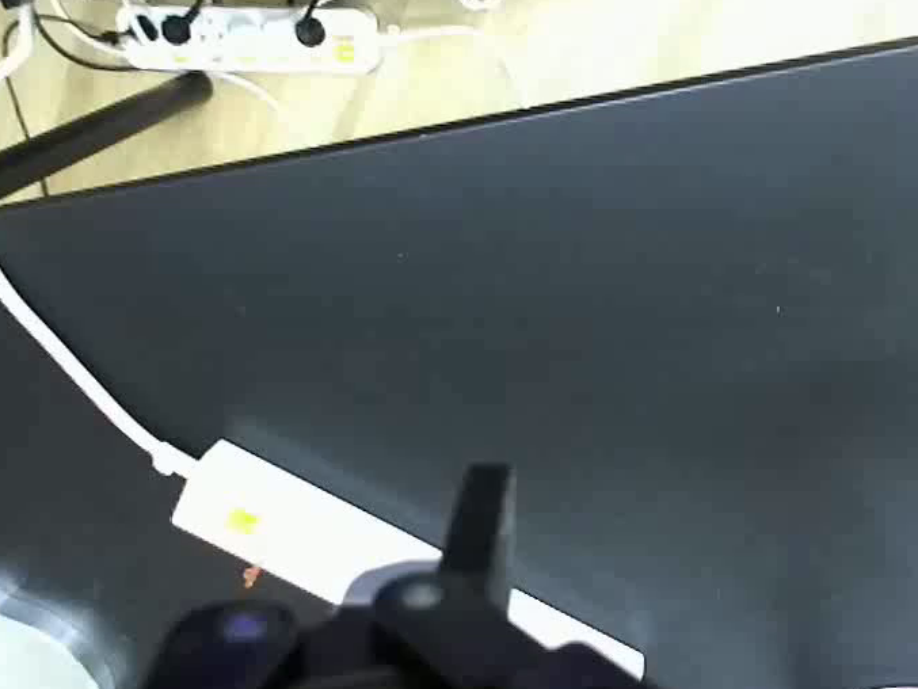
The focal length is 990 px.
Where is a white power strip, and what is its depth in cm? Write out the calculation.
Pixel: (233, 38)
Endpoints: (125, 37), (379, 42)
Size in pixels = sqrt((379 - 125)^2 + (42 - 37)^2) = 254 px
Actual size: about 32.0 cm
Depth = focal length * actual size / size in pixels = 990 * 32.0 / 254 = 124.7 cm
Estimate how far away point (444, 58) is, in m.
1.290
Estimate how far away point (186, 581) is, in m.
0.713
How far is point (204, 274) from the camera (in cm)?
59.2
